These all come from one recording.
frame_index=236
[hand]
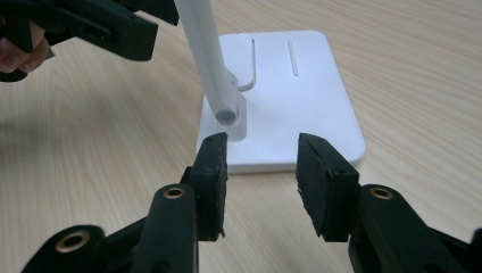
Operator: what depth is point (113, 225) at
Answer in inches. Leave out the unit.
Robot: 6.8
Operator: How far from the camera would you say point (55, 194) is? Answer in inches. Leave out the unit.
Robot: 7.6
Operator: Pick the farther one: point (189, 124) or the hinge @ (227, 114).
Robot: point (189, 124)
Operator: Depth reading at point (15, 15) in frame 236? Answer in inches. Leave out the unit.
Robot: 4.4
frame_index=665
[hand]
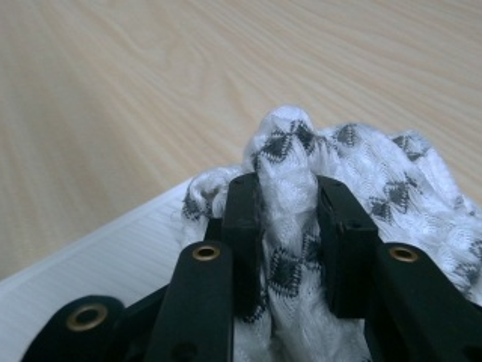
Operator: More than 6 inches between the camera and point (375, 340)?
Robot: nope
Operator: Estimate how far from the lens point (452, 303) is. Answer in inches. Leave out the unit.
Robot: 2.1
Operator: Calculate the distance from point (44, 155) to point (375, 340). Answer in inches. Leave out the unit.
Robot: 7.0
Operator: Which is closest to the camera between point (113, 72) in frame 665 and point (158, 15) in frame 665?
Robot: point (113, 72) in frame 665
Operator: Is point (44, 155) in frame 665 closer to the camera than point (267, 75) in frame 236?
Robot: yep
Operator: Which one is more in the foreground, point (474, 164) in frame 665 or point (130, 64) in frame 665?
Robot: point (474, 164) in frame 665
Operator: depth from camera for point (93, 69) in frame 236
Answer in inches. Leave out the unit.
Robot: 11.8
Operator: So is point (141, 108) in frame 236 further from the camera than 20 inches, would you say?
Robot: nope
